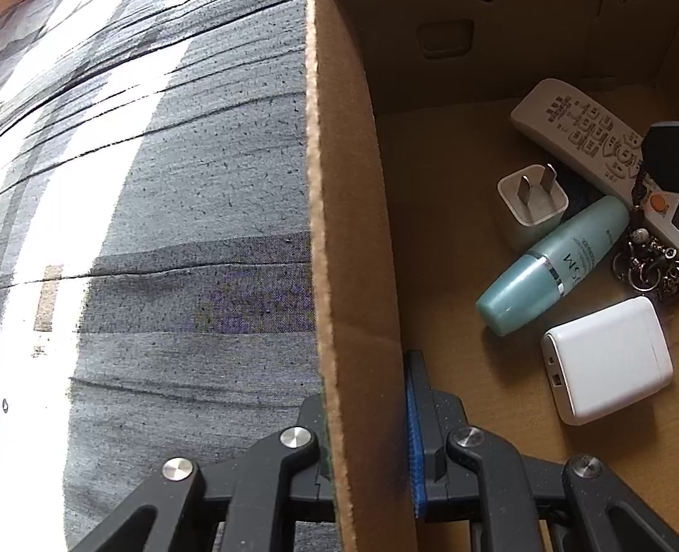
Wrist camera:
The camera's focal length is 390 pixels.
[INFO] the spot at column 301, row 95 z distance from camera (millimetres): 237
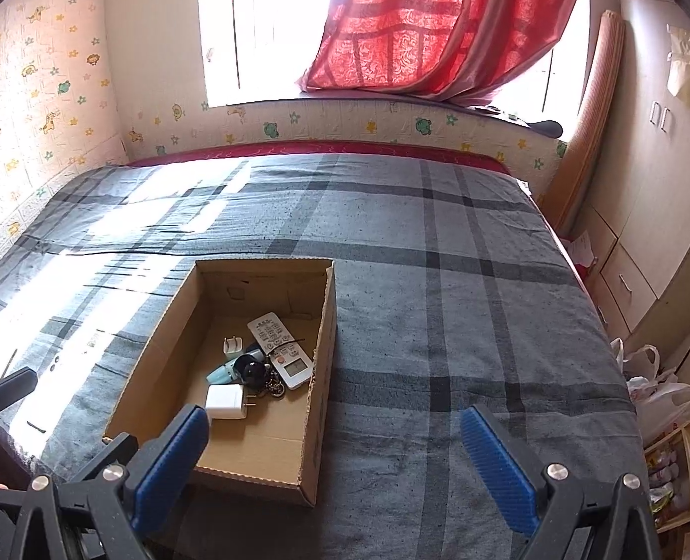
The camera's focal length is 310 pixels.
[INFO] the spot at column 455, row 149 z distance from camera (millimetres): 1272
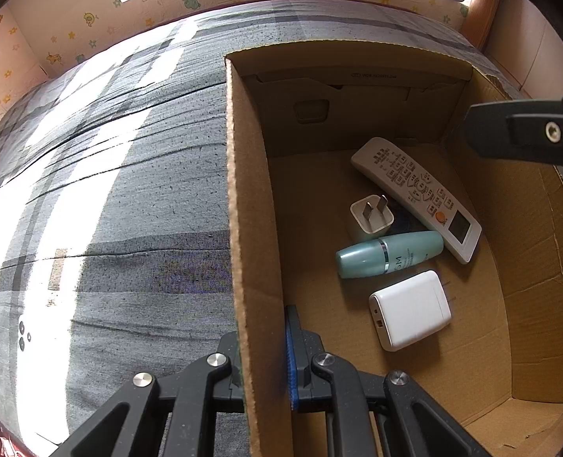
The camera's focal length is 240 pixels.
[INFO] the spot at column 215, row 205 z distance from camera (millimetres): 208
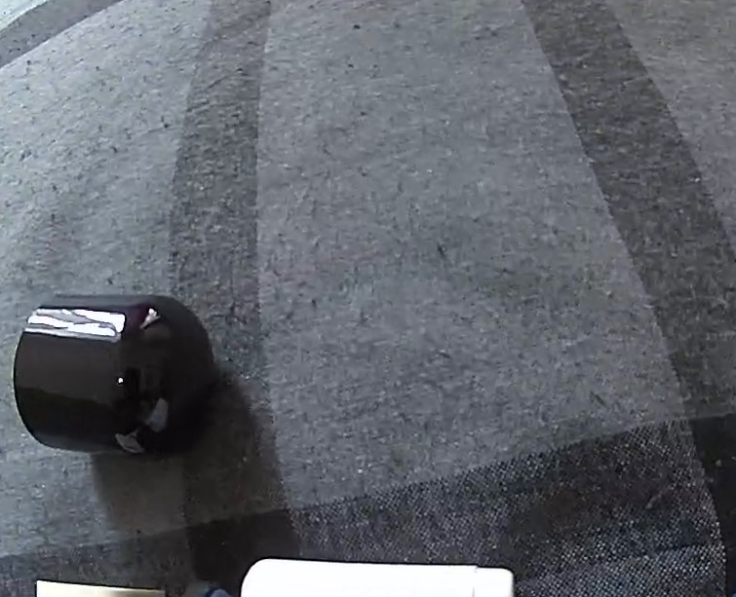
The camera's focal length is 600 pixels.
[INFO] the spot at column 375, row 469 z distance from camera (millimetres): 120
